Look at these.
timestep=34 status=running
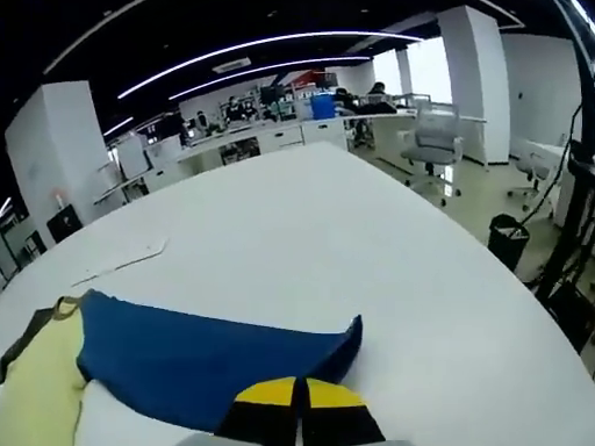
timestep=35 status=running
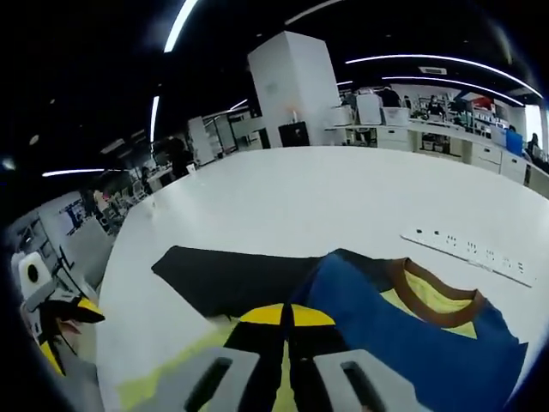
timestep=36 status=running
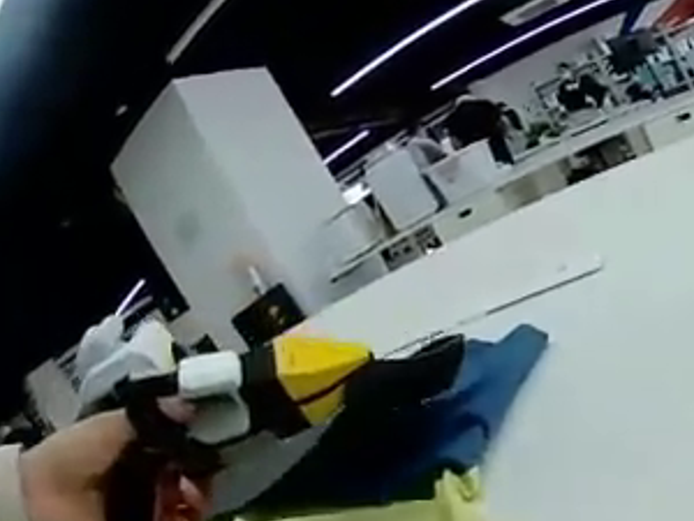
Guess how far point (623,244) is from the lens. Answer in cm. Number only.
40.1
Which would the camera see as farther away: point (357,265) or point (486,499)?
point (357,265)
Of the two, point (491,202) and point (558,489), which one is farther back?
point (491,202)
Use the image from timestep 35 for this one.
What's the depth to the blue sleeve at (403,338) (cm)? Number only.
11.4
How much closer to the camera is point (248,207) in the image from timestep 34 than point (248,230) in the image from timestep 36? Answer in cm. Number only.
255.9
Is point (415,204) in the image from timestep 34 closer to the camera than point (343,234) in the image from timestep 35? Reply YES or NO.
NO
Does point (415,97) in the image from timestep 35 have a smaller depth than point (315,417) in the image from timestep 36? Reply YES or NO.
NO
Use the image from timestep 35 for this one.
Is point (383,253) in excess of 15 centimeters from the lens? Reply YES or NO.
YES
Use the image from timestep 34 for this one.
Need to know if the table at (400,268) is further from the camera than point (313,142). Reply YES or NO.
NO
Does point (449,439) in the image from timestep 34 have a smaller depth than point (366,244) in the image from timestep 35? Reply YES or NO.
YES
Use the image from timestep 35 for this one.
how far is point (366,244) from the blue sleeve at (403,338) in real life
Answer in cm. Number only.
15.6
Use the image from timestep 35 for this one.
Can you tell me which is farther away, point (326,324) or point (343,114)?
point (343,114)
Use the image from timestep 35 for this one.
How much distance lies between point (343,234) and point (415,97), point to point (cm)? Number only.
636.0
